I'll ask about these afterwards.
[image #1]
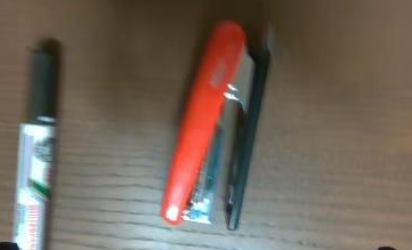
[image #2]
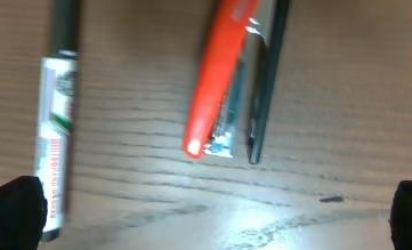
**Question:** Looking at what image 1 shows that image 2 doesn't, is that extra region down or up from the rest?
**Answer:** up

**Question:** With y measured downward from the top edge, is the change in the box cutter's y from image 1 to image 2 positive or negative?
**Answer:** negative

